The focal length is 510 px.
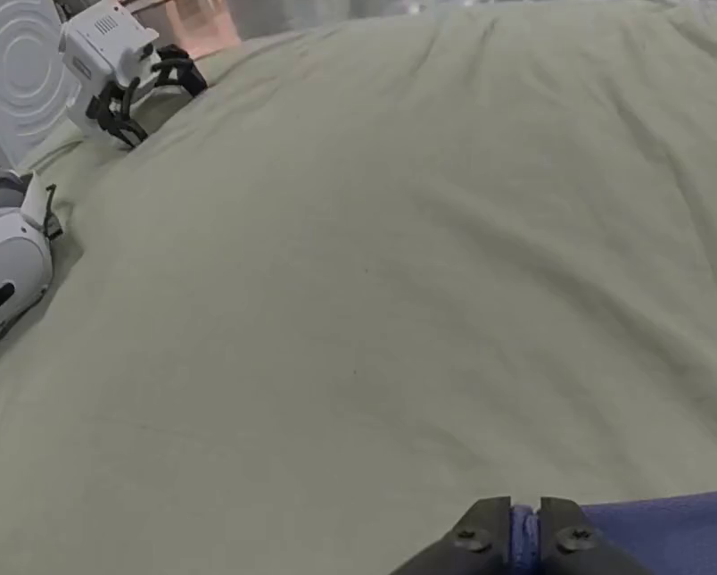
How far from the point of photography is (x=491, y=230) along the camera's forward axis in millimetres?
300

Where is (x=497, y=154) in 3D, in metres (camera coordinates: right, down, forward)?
(0.099, -0.099, 0.353)

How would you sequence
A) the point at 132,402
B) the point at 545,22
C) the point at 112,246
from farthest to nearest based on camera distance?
1. the point at 545,22
2. the point at 112,246
3. the point at 132,402

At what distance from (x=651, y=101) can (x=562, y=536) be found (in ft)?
1.307

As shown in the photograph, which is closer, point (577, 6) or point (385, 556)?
point (385, 556)

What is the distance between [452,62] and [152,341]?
1.278 feet

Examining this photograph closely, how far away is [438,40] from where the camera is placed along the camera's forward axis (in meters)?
0.549

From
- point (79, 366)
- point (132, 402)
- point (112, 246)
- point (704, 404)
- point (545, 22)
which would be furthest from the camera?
point (545, 22)

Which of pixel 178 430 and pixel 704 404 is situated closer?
pixel 704 404

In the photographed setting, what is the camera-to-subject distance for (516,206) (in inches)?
12.14

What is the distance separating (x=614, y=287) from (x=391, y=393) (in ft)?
0.426

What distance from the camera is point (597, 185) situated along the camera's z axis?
0.301 meters

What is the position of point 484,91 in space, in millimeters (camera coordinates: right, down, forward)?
(107, -180, 430)

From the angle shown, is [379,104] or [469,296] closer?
[469,296]

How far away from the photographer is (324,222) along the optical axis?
354mm

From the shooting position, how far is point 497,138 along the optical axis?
36.8cm

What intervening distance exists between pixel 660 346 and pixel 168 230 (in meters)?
0.374

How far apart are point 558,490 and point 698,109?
339mm

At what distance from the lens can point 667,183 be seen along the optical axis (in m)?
0.283

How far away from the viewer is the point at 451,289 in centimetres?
27.7

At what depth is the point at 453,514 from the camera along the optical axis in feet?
0.636

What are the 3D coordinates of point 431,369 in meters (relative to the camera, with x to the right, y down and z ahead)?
(0.035, 0.040, 0.246)

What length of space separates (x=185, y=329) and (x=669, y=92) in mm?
427
